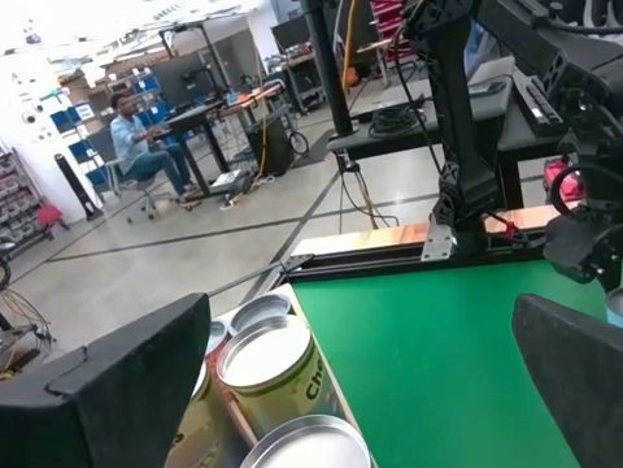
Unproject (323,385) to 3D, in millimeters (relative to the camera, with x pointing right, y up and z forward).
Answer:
(8, -101, 279)

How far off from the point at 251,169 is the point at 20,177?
291.8 cm

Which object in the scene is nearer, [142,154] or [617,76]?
[617,76]

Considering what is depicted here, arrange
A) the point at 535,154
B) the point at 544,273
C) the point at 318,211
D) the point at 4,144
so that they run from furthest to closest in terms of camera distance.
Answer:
the point at 4,144 → the point at 318,211 → the point at 535,154 → the point at 544,273

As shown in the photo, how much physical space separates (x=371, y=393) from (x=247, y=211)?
3.642m

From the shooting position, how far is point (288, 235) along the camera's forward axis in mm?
3255

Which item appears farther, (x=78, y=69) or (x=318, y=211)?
(x=78, y=69)

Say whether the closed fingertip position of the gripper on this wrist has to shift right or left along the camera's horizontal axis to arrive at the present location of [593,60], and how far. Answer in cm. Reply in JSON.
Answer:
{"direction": "right", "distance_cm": 24.5}

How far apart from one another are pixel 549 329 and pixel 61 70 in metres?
6.306

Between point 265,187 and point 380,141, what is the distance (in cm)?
352.4

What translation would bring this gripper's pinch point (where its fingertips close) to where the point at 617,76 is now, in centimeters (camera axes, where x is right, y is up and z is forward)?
(25.8, 16.1, 25.4)

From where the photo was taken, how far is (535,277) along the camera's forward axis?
616 millimetres

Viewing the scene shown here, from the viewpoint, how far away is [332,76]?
1080 mm

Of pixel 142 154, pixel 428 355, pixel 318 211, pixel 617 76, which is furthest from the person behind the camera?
pixel 142 154

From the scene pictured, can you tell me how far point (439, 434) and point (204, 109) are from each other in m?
4.391

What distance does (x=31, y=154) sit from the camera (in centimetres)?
524.6

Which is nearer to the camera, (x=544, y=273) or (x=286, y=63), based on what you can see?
(x=544, y=273)

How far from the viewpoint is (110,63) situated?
5240 millimetres

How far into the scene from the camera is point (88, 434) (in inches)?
2.45

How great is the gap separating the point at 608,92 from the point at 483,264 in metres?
0.373

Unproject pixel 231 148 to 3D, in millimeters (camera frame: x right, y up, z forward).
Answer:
(-965, 1032, 5155)

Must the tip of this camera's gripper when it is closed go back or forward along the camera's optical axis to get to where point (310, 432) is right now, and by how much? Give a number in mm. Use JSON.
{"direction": "forward", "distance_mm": 102}

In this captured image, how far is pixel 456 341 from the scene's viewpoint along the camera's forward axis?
0.562m

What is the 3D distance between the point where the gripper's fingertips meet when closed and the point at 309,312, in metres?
0.644

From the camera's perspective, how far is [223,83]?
474.9 centimetres

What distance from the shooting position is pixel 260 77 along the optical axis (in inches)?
196.88

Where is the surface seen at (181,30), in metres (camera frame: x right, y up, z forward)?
(-1.540, 2.403, 5.022)
